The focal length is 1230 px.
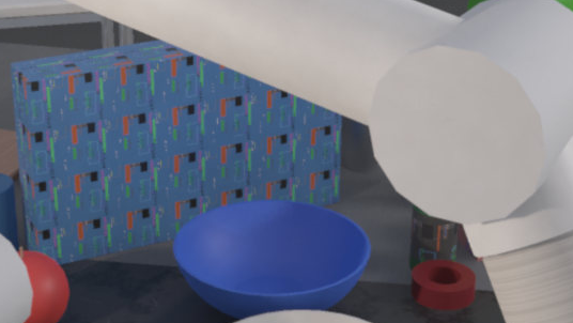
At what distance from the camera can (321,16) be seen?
2.035ft

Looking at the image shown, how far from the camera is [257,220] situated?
1176 mm

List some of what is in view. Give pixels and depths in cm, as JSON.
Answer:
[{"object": "bowl", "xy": [270, 257], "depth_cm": 116.8}, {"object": "box", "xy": [156, 147], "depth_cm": 117.2}]

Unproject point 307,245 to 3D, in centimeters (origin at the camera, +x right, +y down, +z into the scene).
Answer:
(2.0, 7.9, 116.7)

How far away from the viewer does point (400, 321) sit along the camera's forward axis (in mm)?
1092

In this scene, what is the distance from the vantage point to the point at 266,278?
1148 mm

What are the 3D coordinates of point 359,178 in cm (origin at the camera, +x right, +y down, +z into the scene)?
(8.1, 1.8, 135.7)

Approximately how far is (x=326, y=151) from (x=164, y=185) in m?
0.180

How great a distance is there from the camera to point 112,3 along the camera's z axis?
663 millimetres

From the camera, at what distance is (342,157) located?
1.376 m

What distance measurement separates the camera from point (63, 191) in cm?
114.4

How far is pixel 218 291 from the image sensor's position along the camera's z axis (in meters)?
1.032
